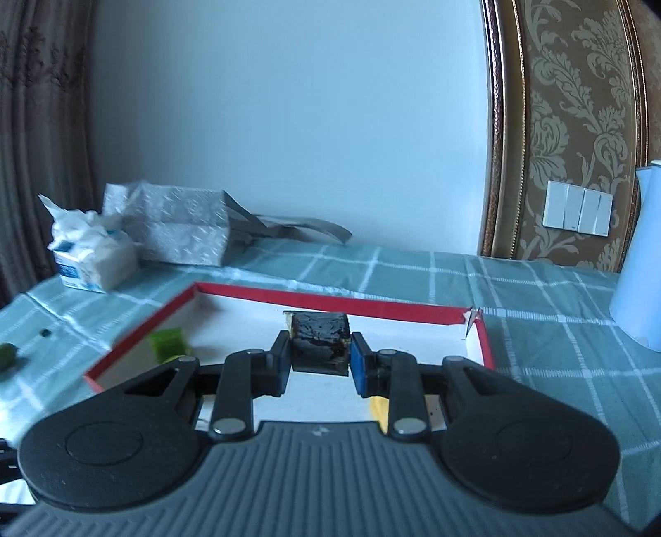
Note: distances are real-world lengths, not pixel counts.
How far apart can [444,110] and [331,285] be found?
1.428 ft

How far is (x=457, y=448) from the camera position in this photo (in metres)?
0.047

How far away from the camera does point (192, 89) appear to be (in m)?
0.688

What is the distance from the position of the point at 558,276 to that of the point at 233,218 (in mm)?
545

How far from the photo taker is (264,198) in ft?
2.443

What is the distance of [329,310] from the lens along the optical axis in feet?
1.051

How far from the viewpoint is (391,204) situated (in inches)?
25.66

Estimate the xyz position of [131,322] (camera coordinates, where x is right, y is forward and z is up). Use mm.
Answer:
(-229, 322, -73)

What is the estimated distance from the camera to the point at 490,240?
51.9cm

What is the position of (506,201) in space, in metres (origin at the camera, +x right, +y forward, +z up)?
(0.348, 0.489, 0.114)

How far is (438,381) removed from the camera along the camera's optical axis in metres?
0.083

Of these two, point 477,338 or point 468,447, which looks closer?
point 468,447

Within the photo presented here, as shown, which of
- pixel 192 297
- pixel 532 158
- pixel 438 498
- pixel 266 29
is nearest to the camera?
pixel 438 498

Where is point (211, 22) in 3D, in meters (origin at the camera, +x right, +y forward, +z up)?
(-0.288, 0.597, 0.641)

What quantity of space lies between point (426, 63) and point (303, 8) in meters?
0.311

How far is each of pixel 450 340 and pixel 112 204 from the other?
0.584 metres

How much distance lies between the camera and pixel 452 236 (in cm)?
63.2

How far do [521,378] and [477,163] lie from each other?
0.474m

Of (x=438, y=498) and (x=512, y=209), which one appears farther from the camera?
(x=512, y=209)

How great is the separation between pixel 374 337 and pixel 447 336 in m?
0.075

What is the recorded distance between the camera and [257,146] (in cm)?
69.7

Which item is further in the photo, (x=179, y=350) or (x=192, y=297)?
(x=192, y=297)

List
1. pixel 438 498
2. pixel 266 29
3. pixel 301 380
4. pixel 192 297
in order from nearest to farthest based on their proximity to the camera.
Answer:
pixel 438 498
pixel 301 380
pixel 192 297
pixel 266 29
